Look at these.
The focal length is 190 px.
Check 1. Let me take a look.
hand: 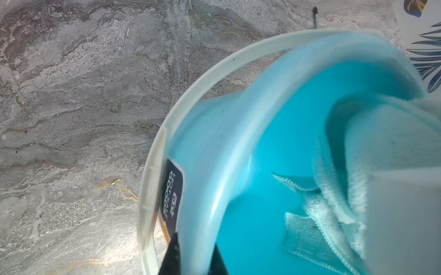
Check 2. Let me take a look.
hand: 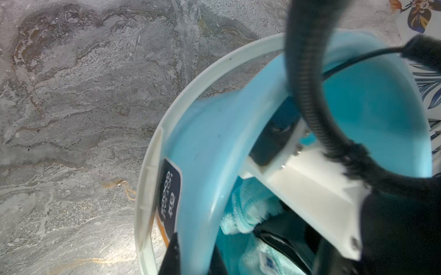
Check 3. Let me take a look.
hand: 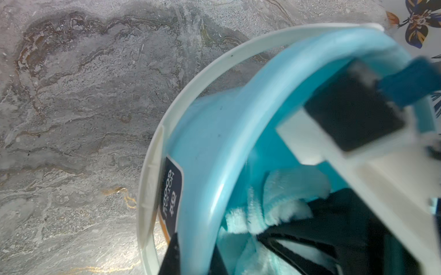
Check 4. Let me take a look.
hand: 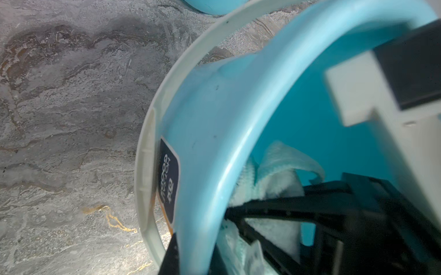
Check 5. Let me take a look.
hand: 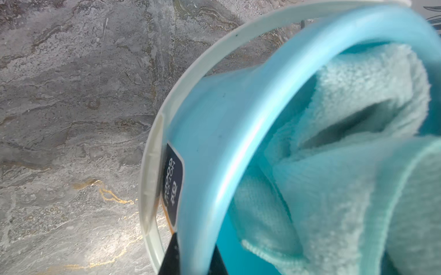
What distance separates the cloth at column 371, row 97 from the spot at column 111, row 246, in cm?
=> 27cm
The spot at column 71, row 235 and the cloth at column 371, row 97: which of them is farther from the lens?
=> the spot at column 71, row 235
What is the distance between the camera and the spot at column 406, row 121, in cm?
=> 9cm
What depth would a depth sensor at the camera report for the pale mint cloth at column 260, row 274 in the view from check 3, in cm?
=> 19cm
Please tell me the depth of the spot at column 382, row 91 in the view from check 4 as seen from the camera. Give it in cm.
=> 9cm
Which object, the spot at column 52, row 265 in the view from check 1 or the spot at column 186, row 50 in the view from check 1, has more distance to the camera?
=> the spot at column 186, row 50 in the view from check 1
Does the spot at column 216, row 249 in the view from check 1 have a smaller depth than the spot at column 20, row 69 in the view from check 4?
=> yes
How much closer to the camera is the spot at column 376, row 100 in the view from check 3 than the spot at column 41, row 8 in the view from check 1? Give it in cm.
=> 11cm
